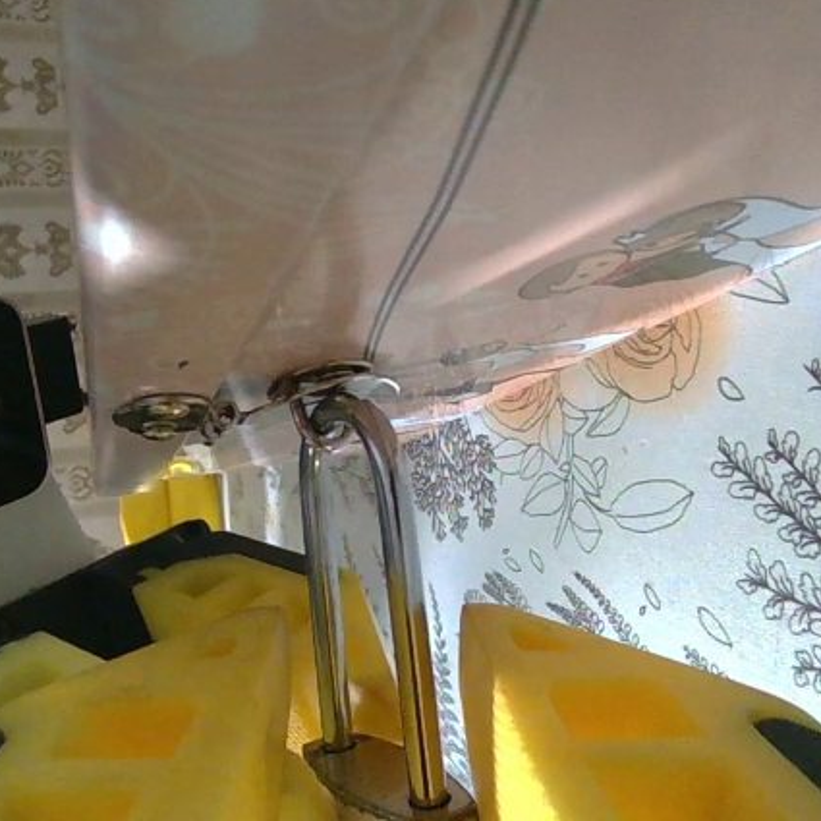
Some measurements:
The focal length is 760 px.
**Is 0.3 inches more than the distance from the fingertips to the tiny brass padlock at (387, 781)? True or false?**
false

